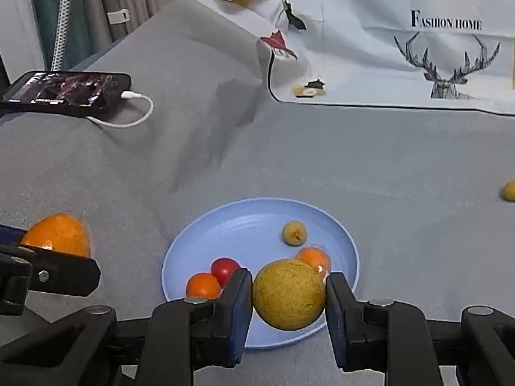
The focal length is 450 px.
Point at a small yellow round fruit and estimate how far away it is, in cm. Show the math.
Location: (288, 289)
Endpoints: (288, 259), (288, 330)
Apparent size = 330 - 259 = 71 px
True size ≈ 2.1 cm
Depth = focal length * true size / apparent size = 450 * 2.1 / 71 = 13.3 cm
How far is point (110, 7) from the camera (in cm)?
93.4
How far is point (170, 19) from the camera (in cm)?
59.0
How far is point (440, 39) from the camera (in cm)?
73.7
